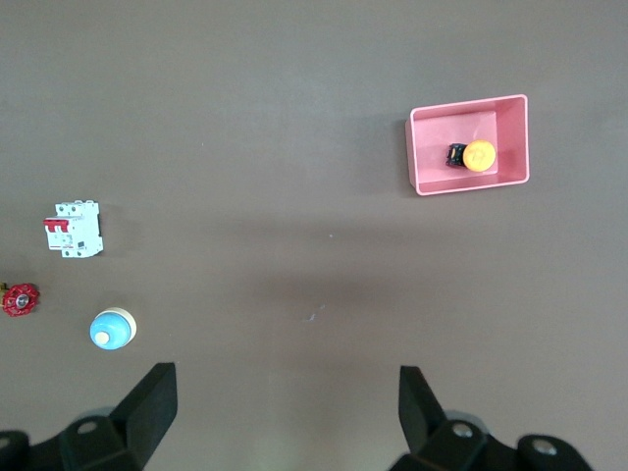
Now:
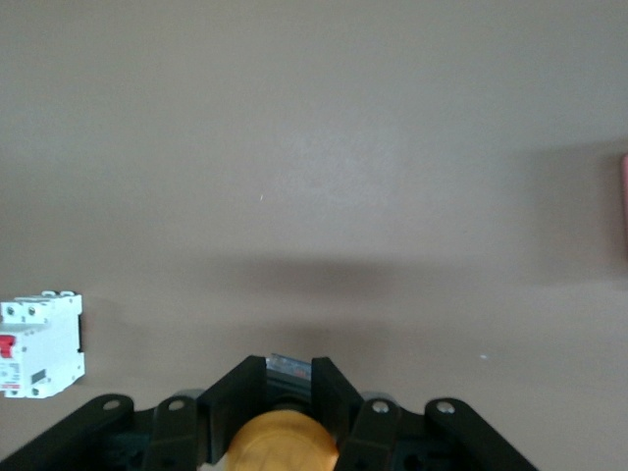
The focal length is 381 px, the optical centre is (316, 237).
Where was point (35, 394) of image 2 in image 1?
[79, 255]
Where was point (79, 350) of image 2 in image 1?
[99, 235]
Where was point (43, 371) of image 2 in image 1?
[83, 242]
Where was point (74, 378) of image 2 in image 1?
[97, 250]
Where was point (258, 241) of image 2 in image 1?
[201, 170]
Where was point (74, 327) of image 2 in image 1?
[95, 221]
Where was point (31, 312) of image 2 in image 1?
[73, 209]
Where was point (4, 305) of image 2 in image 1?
[57, 205]
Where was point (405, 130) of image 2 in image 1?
[284, 104]
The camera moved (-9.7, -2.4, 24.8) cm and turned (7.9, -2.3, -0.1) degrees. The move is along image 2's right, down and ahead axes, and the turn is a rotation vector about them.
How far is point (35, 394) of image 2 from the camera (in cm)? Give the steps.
Match in image 1: (79, 255)
Lens distortion: small
Corrected for the turn = (79, 255) rotated by (-7.9, 2.3, 0.1) degrees = (96, 307)
Disparity in y = 307 - 394 = -87 px
Pixels from centre = 307 - 237 = 70 px
Depth = (focal length * move down - pixels from centre * move ahead) / disparity = (381 * (-2.4) - 70 * 24.8) / (-87) = (-914.4 - 1736) / (-87) = -2650.4 / (-87) = 30.5 cm
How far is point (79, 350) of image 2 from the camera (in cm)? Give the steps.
Match in image 1: (99, 235)
Lens distortion: small
Corrected for the turn = (99, 235) rotated by (-7.9, 2.3, 0.1) degrees = (117, 287)
Disparity in y = 287 - 350 = -63 px
Pixels from centre = 287 - 237 = 50 px
Depth = (focal length * move down - pixels from centre * move ahead) / disparity = (381 * (-2.4) - 50 * 24.8) / (-63) = (-914.4 - 1240) / (-63) = -2154.4 / (-63) = 34.2 cm
